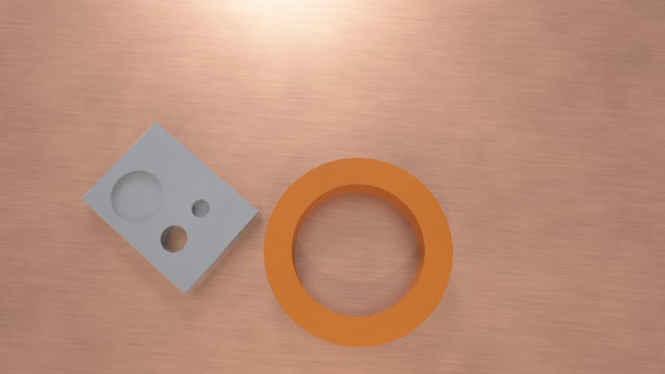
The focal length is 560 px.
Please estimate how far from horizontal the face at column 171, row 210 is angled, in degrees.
roughly 0 degrees

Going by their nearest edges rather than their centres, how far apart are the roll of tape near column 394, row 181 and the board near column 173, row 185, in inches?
roughly 0.3 inches

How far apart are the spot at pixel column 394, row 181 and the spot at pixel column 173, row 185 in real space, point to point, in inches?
roughly 5.2 inches

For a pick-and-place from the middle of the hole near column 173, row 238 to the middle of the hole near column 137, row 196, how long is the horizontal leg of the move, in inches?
roughly 1.4 inches

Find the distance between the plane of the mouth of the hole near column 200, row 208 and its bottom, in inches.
roughly 0.3 inches

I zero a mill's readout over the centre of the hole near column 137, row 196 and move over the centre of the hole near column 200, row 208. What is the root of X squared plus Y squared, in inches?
roughly 1.5 inches

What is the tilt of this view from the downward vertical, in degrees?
roughly 12 degrees

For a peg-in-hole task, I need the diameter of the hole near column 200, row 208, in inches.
roughly 0.4 inches

